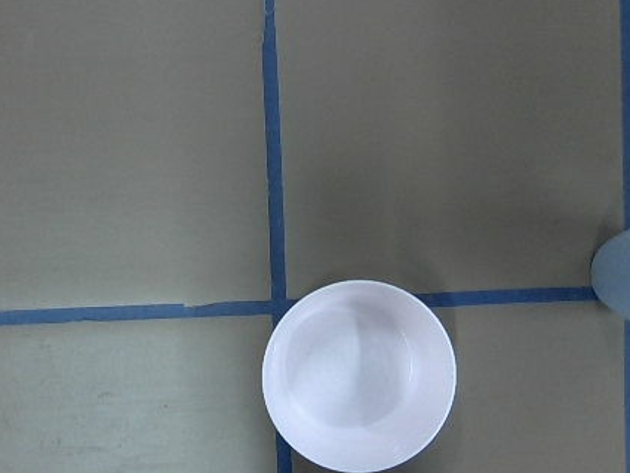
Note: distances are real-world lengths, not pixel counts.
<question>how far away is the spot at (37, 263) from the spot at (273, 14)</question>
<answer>23.0cm</answer>
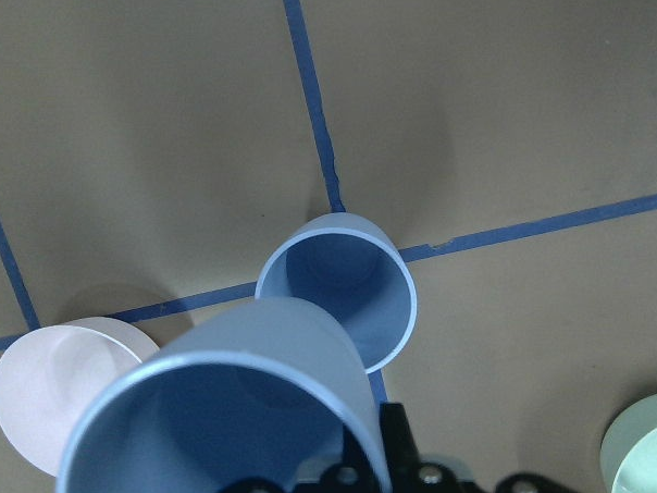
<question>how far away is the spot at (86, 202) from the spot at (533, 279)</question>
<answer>31.0cm</answer>
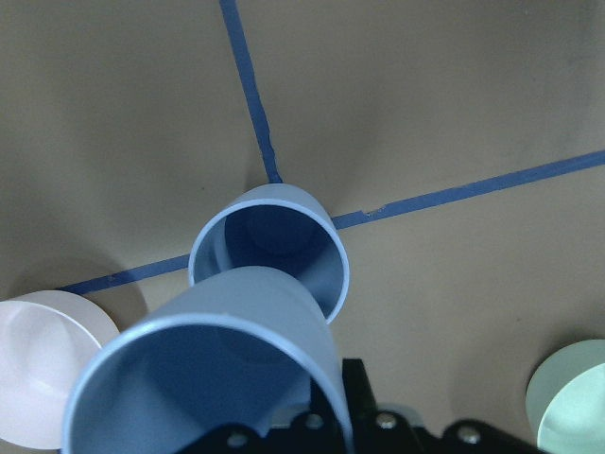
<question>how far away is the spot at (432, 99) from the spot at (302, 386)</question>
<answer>20.1cm</answer>
